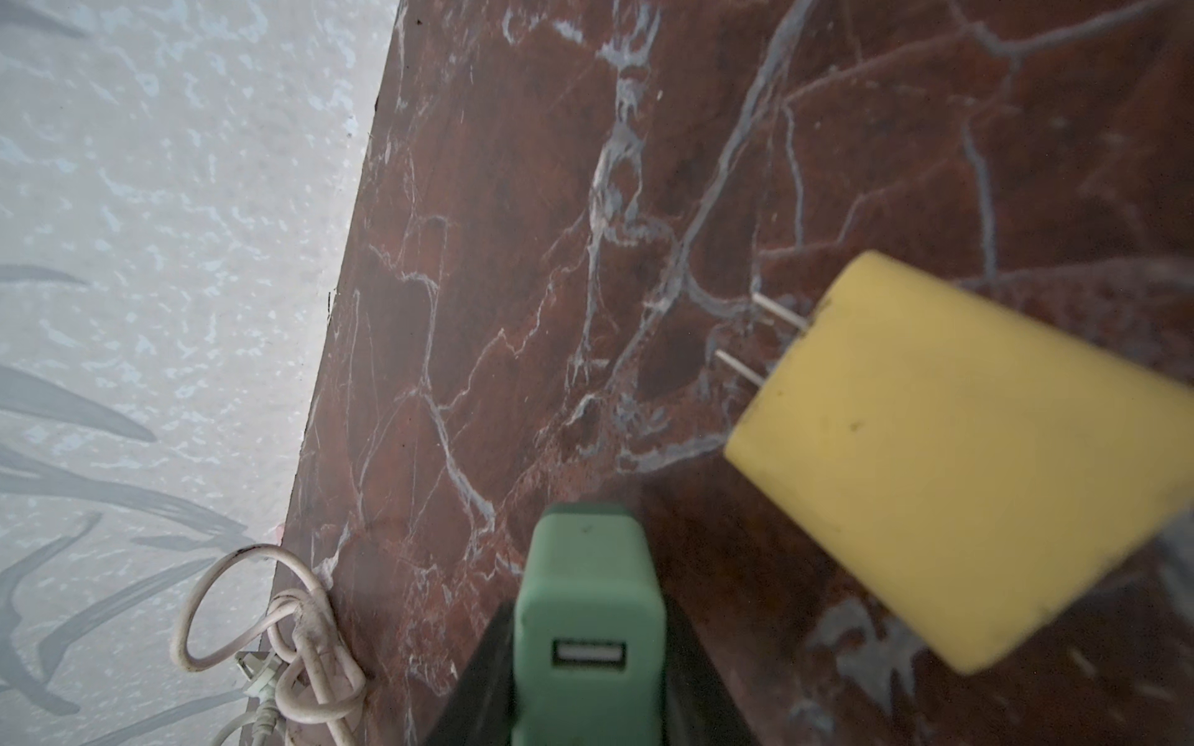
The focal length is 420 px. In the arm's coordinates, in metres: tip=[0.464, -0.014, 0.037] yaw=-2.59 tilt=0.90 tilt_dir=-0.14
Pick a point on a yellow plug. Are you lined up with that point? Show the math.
Yellow plug: pixel (957, 466)
Going straight down, the gripper lands at: (658, 578)
Gap right in the image ~ 0.064 m
Gap up in the image ~ 0.038 m
Image right, in the arm's axes = (cos(yaw), sin(yaw)) = (cos(-2.59), sin(-2.59)) = (-0.852, -0.524)
Image up, in the arm's axes = (-sin(yaw), cos(yaw)) = (0.524, -0.852)
Move = gap right * image right + gap up * image up = 0.064 * (-0.852, -0.524) + 0.038 * (0.524, -0.852) = (-0.035, -0.066) m
Goal = tip + move = (0.464, -0.014) + (-0.035, -0.066) = (0.429, -0.080) m
Distance to move = sqrt((-0.035)**2 + (-0.066)**2) = 0.075 m
Lined up (within 0.02 m)? 0.075 >= 0.02, so no
